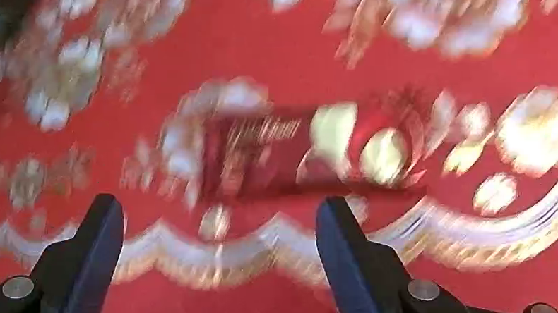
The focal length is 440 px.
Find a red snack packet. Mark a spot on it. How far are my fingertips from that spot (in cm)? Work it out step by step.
Where the fingertips would meet: at (221, 222), depth ≈ 12.9 cm
Red snack packet: at (350, 146), depth ≈ 13.6 cm
Ahead = object depth − fingertip depth = 13.6 − 12.9 = 0.7 cm
Right of the fingertips ≈ 4.2 cm
Down from the fingertips ≈ -2.2 cm
Distance = √(ahead² + right² + down²) = √(0.7² + 4.2² + (-2.2)²) = 4.8 cm
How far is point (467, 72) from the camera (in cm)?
13.6
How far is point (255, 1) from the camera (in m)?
0.194
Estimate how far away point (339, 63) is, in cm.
16.2
